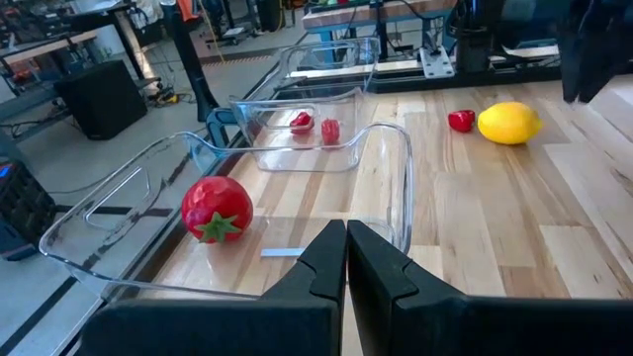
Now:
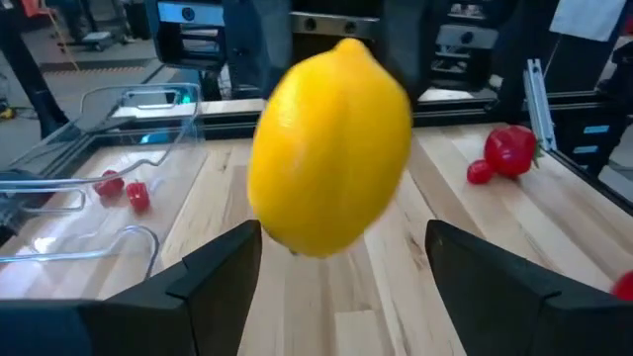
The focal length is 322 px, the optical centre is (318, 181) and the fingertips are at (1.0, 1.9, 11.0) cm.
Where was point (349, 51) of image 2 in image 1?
out of view
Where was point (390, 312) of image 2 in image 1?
[605, 230]
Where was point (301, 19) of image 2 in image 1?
out of view
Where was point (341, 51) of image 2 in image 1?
out of view
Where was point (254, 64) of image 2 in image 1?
out of view
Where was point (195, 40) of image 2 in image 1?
out of view
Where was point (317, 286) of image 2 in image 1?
[514, 203]
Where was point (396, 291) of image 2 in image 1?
[608, 214]
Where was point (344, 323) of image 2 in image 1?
[551, 233]
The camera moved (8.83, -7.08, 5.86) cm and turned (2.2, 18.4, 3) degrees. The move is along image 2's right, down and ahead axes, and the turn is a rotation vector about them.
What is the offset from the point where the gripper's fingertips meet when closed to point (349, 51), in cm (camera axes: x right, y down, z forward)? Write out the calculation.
Same point in image 1: out of view, so can't triangulate
Depth ≈ 9.7 cm
Right of the camera = (x - centre x) * depth / focal length = (349 - 318) * 9.7 / 322 = 0.9 cm
Down from the camera = (y - centre y) * depth / focal length = (51 - 181) * 9.7 / 322 = -3.9 cm
Offset = (right, down, depth) - fingertips = (0.9, -3.9, 9.7) - (1.0, 1.9, 11.0) = (-0.1, -5.8, -1.3) cm
Would closing now pinch that exact spot? no
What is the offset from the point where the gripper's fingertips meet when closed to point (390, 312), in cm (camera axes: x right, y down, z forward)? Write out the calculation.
Same point in image 1: (605, 230)
Lens distortion: small
Without the rotation = (605, 230) rotated by (-2.2, -18.4, -3) degrees = (460, 222)
Shift in y = 222 - 312 = -90 px
Pixels from centre = 222 - 181 = 41 px
Depth = (focal length * move down - pixels from centre * move ahead) / shift = (322 * (-7.08) - 41 * 5.86) / (-90) = (-2279.76 - 240.26) / (-90) = -2520.02 / (-90) = 28.0 cm
Right of the camera ≈ 6.3 cm
Down from the camera ≈ 11.6 cm
Offset = (right, down, depth) - fingertips = (6.3, 11.6, 28.0) - (1.0, 1.9, 11.0) = (5.3, 9.7, 17.0) cm
Would closing now pinch that exact spot? no
